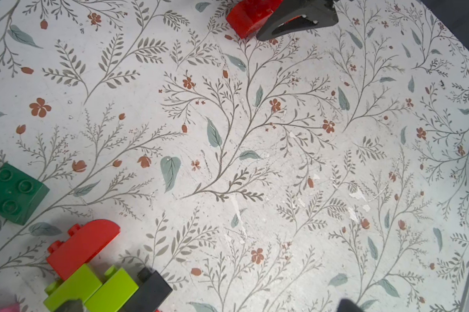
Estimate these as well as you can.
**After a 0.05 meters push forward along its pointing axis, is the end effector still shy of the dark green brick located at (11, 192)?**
yes

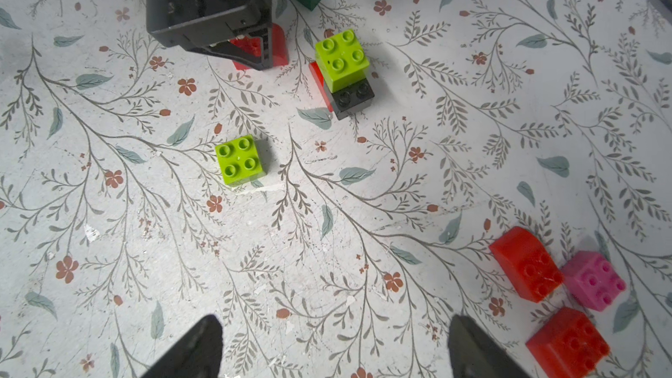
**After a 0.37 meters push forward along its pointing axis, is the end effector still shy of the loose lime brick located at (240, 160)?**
no

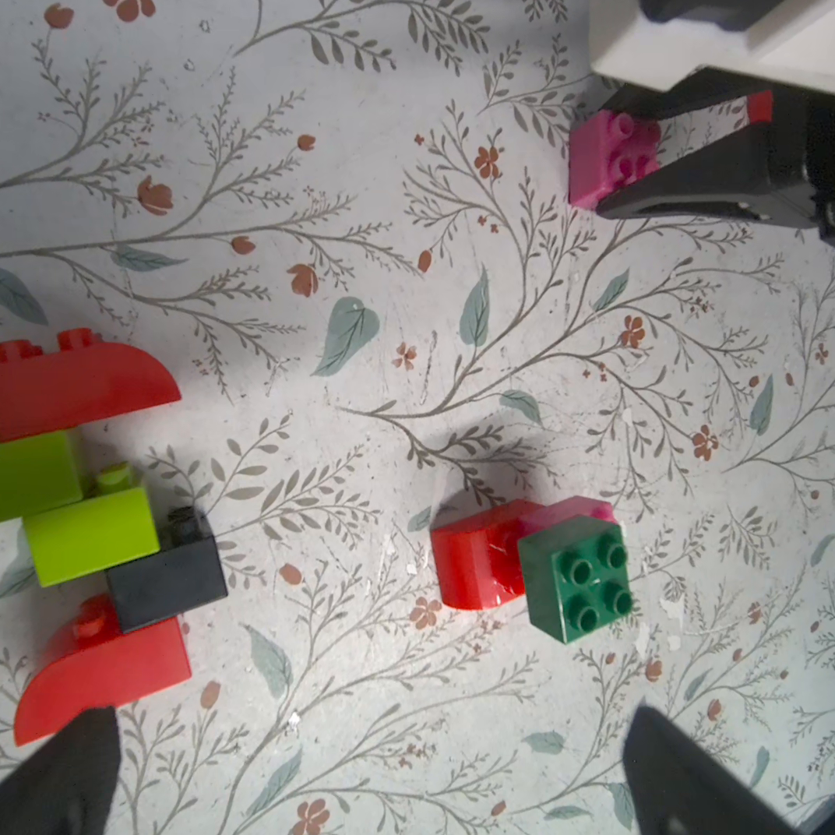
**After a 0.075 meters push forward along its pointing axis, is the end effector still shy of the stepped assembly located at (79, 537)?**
no

